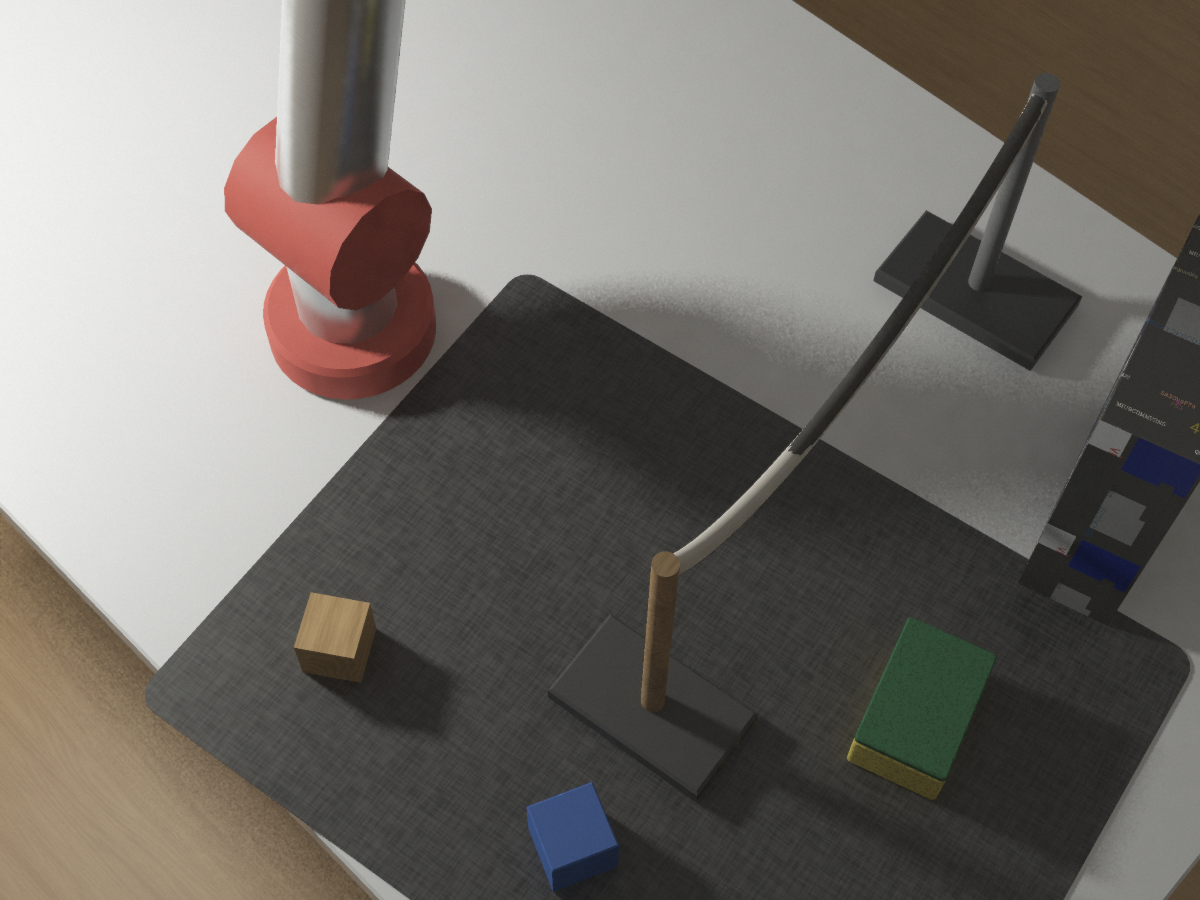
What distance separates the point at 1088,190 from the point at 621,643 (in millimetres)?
1264

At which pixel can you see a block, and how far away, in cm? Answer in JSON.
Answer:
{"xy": [335, 637], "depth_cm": 100.5}

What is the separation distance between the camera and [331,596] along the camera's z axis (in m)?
1.02

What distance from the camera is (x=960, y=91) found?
2.14 metres

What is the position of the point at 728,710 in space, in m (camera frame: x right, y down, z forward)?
(0.077, 0.157, 1.007)

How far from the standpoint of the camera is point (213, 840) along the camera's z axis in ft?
5.36

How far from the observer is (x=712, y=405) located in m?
1.14

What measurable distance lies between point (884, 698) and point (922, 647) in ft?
0.14

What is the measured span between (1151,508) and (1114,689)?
0.494 ft

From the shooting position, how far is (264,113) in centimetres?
126.5

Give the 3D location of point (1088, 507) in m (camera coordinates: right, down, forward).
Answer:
(0.281, 0.033, 0.965)

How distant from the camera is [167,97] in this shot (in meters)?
1.27

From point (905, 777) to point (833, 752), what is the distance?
1.86 inches

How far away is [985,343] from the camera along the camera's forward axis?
1.16 meters

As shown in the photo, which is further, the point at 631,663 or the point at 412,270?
the point at 412,270

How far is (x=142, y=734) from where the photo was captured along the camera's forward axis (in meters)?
1.69

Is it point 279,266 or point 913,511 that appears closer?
point 913,511

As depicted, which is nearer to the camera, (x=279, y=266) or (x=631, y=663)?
(x=631, y=663)
